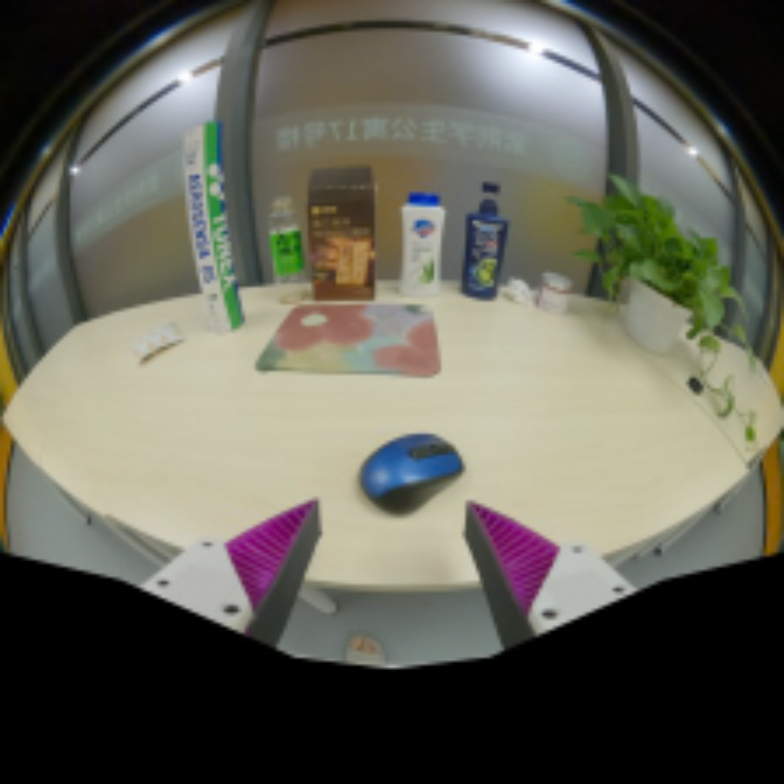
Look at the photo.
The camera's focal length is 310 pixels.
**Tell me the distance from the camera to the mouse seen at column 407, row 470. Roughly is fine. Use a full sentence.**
In this image, the depth of the mouse seen at column 407, row 470 is roughly 235 mm.

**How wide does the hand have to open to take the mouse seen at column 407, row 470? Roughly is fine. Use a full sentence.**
Edge to edge, the mouse seen at column 407, row 470 spans 55 mm.

